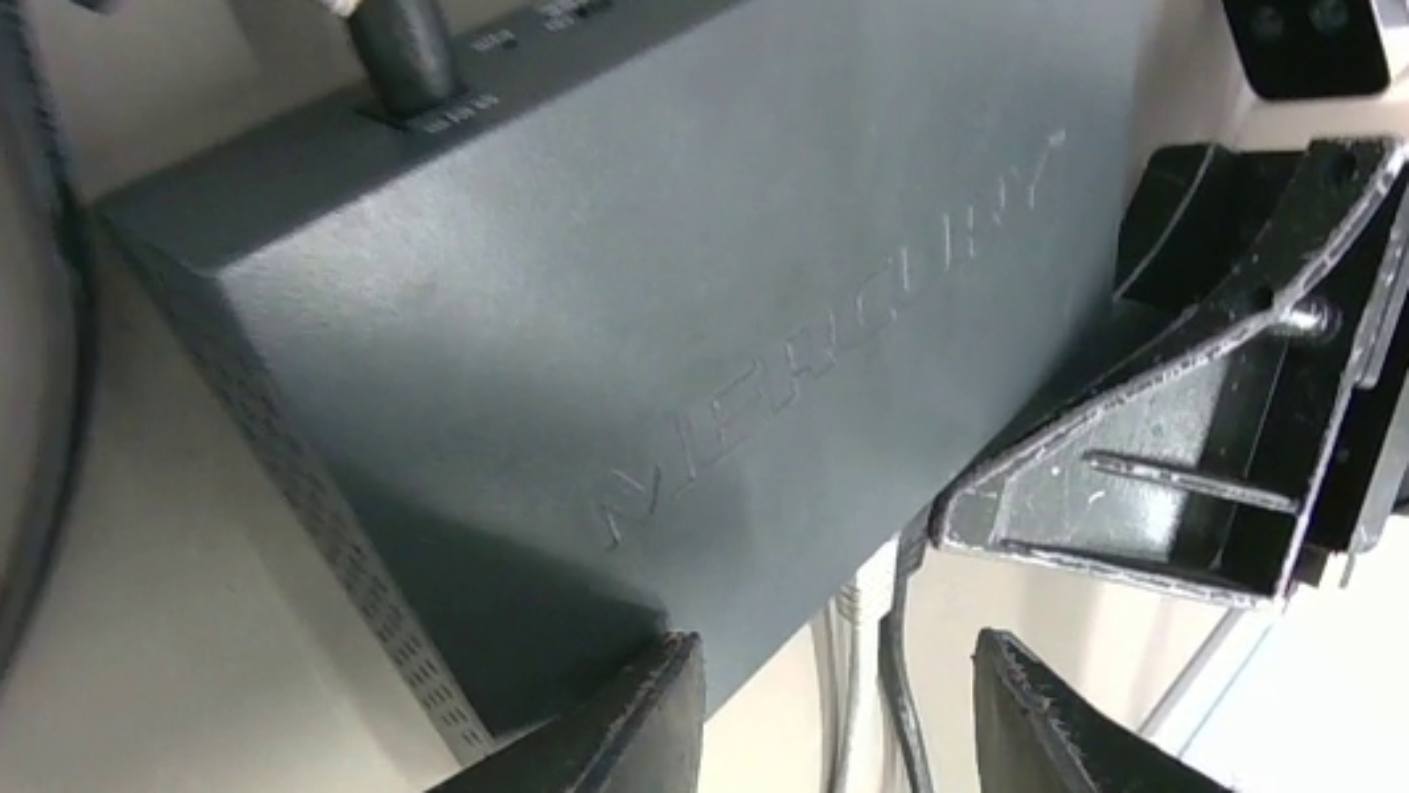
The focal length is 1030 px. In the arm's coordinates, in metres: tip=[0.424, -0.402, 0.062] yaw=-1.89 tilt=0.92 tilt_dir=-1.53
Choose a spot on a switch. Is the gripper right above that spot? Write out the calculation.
Switch: at (683, 284)
Where the gripper would land: (747, 608)
Offset right in the picture: about -0.011 m
Offset up in the picture: about 0.055 m
Picture right, in the arm's axes = (cos(yaw), sin(yaw)) = (cos(-1.89), sin(-1.89)) = (-0.314, -0.949)
Picture up, in the arm's axes = (-sin(yaw), cos(yaw)) = (0.949, -0.314)
Move = offset right * picture right + offset up * picture up = -0.011 * (-0.314, -0.949) + 0.055 * (0.949, -0.314) = (0.056, -0.007) m
New position = tip + move = (0.424, -0.402) + (0.056, -0.007) = (0.480, -0.409) m
Distance to move = sqrt(0.056^2 + (-0.007)^2) = 0.056 m
Lined up (within 0.02 m)? 0.056 >= 0.02, so no
